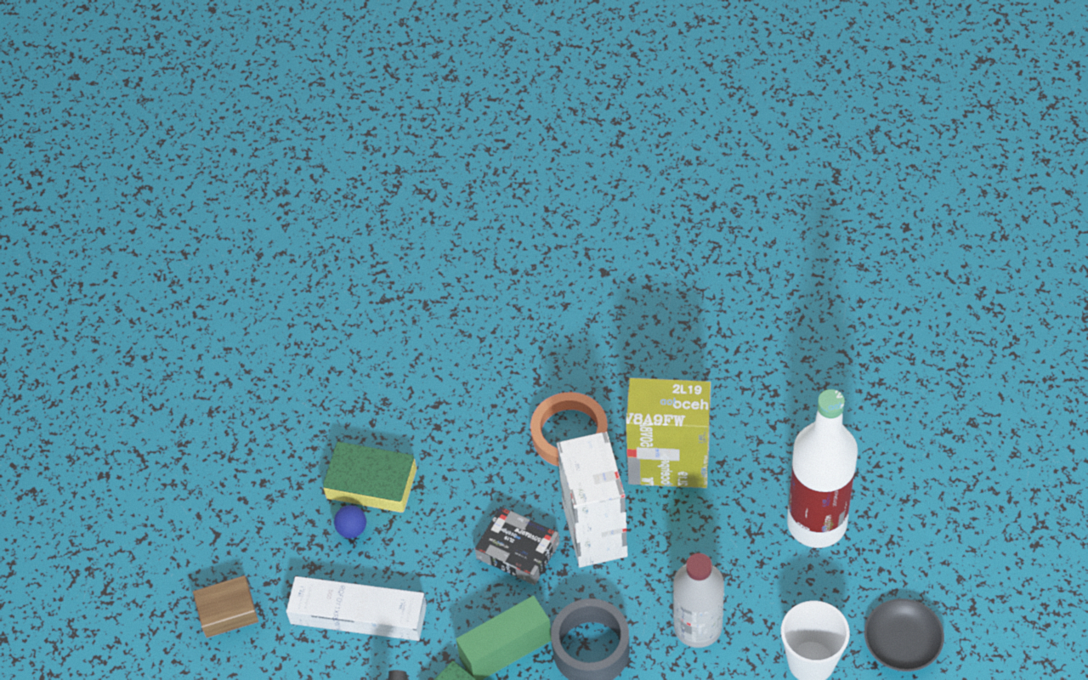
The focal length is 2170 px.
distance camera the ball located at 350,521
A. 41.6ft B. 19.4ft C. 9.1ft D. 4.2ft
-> C. 9.1ft
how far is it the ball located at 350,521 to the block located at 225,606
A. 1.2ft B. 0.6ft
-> B. 0.6ft
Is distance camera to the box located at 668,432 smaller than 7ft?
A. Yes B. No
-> B. No
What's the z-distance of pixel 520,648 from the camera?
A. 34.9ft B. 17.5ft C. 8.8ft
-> C. 8.8ft
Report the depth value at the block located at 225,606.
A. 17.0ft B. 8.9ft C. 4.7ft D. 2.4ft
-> B. 8.9ft
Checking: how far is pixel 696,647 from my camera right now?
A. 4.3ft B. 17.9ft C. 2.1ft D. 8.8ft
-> D. 8.8ft
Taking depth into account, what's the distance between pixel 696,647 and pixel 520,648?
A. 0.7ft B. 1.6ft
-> A. 0.7ft
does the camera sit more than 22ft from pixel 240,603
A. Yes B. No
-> B. No
